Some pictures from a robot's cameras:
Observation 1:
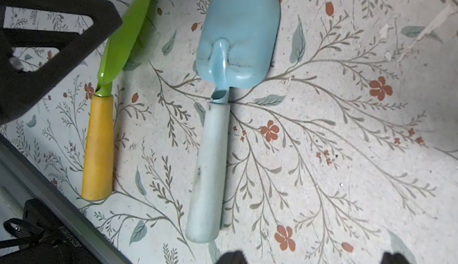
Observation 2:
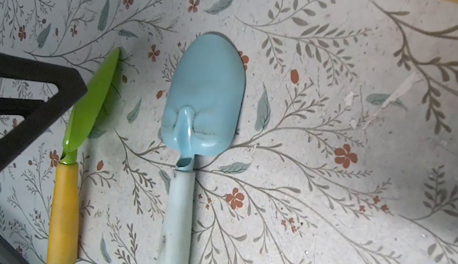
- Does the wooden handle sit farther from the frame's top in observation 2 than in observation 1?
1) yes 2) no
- 1
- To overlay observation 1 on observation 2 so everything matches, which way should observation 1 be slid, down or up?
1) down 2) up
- 1
